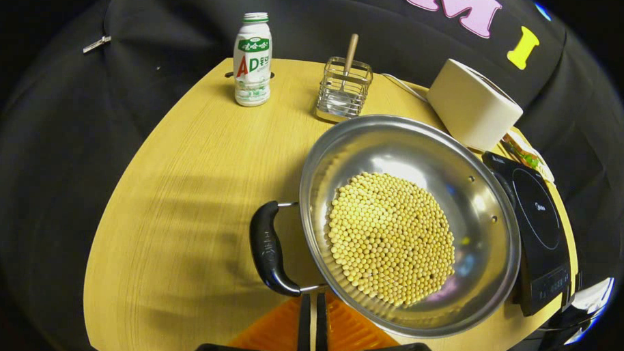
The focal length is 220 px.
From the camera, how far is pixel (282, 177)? I'd say 271 mm.
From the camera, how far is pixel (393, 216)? I'd say 246 mm.
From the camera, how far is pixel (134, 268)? I'd say 156 mm.
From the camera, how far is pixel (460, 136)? I'd say 387 mm.
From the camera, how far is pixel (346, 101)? I'd say 340 mm.
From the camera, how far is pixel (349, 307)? I'd say 108 mm.
